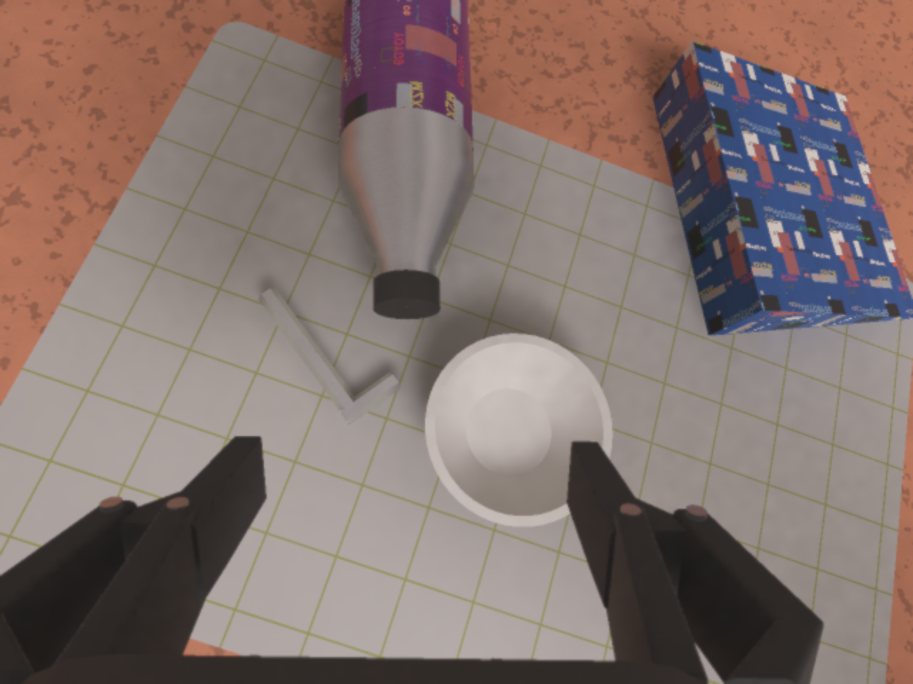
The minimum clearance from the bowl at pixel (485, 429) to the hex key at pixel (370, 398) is 0.9 in.
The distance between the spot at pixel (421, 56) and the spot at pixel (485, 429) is 6.8 in.
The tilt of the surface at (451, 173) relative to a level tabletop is 45°.
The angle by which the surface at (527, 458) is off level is 0°.
